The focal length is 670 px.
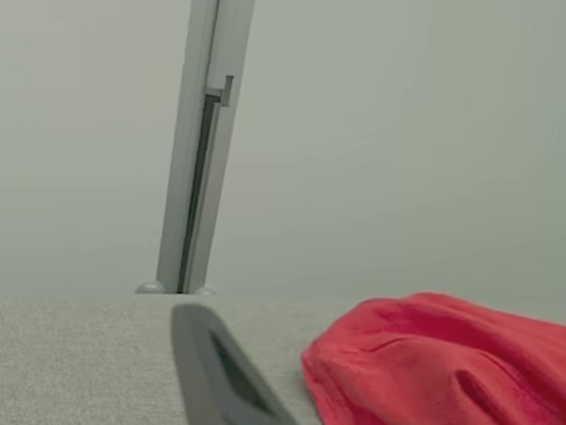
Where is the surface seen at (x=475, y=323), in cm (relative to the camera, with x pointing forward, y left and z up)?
(41.7, -10.3, -6.3)

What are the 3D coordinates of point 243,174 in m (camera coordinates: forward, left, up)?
(0.835, 0.048, 0.046)

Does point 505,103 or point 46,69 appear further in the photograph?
point 505,103

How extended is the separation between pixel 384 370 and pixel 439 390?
0.041 meters

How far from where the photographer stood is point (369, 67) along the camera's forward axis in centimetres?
84.5

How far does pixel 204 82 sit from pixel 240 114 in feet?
0.187

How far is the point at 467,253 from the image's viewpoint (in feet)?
3.189

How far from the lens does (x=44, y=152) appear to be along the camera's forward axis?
74.5 centimetres

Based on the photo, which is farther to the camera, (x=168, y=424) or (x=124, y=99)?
(x=124, y=99)

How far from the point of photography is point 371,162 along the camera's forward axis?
0.884m

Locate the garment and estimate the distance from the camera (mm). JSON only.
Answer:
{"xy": [462, 398], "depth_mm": 325}

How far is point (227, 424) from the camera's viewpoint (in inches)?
3.23

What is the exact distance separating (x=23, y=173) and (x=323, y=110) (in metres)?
0.358

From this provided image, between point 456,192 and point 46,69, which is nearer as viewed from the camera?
point 46,69

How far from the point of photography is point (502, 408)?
33.2 cm

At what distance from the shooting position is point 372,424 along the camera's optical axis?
1.162 feet

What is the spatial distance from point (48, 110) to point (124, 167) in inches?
4.50

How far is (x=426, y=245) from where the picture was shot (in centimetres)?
95.0
